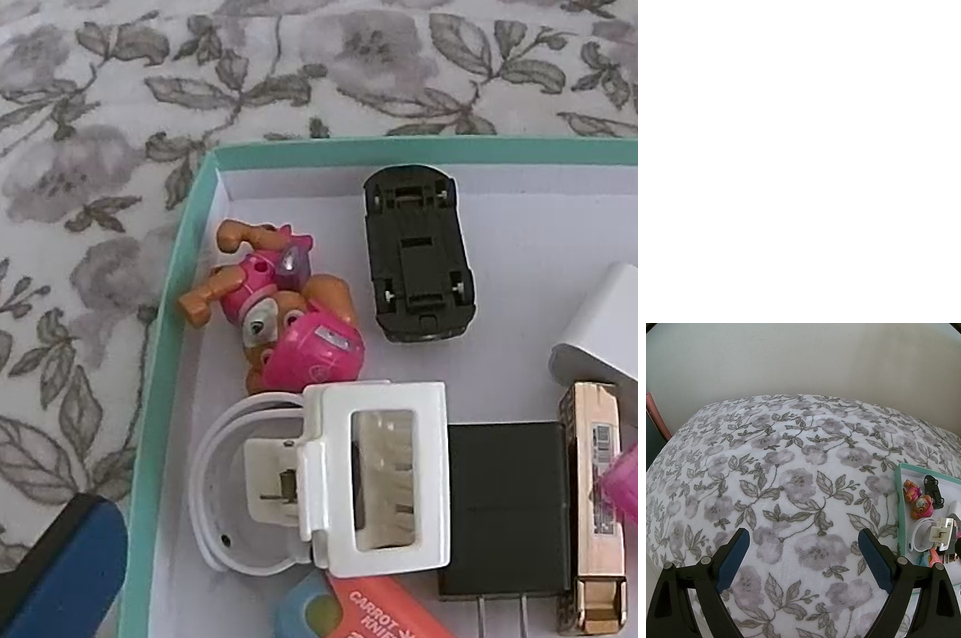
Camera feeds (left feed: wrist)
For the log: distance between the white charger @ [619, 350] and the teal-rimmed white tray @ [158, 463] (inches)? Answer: ~6.1 in
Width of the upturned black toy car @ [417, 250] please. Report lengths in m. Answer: ~0.035 m
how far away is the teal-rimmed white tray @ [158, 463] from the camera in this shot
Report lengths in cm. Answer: ~21.3 cm
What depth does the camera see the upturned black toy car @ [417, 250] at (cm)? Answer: ~24.5 cm
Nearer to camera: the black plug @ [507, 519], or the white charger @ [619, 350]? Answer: the black plug
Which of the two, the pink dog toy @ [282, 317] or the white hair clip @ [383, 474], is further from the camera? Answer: the pink dog toy
